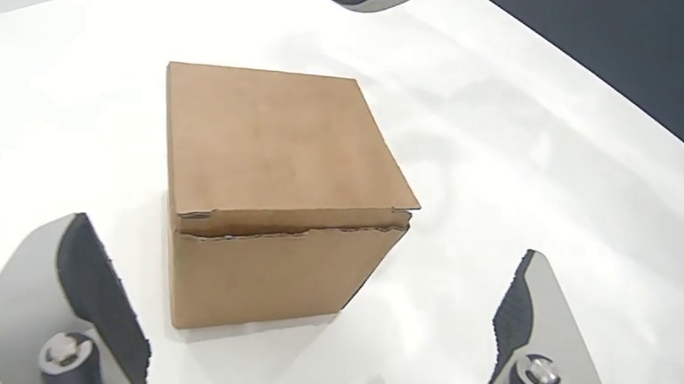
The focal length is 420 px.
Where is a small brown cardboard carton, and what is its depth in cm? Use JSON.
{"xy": [288, 190], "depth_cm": 13.8}
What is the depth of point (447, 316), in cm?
23.3
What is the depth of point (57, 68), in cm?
25.7
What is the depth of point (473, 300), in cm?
24.4
